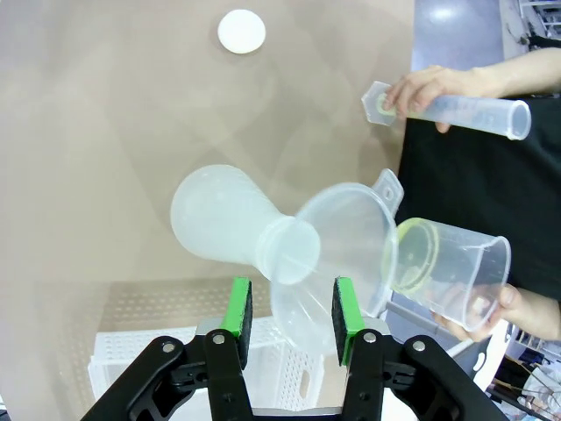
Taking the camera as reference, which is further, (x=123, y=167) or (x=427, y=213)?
(x=427, y=213)

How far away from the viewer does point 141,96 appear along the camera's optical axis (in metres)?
0.288

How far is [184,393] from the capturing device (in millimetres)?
95

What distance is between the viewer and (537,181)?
1.125ft

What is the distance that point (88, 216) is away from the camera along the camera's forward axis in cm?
28.3

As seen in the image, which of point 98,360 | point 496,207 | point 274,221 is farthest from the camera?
point 496,207

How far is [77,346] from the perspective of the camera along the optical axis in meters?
0.292

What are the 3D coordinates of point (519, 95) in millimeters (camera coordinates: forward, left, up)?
(357, -356, 181)

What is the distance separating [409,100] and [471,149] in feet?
0.524

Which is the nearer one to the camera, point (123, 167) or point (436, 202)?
point (123, 167)

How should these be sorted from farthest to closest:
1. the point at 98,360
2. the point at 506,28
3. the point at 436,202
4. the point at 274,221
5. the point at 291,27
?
the point at 506,28, the point at 436,202, the point at 291,27, the point at 98,360, the point at 274,221

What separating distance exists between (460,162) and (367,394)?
1.507 ft

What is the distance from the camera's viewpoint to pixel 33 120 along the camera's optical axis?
0.767ft

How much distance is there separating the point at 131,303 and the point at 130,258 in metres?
0.053

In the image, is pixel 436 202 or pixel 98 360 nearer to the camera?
pixel 98 360

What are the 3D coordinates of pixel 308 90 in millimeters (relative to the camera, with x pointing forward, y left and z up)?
(386, -34, 160)

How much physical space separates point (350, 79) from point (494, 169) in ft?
0.828

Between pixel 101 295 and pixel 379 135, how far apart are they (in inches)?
17.28

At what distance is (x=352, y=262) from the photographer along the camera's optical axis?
0.212 meters

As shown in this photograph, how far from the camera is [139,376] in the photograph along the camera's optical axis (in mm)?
81

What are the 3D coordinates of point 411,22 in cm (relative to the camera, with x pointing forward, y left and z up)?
(46.0, -23.0, 34.4)

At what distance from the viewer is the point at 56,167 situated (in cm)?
25.6

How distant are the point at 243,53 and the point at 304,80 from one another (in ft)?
0.290
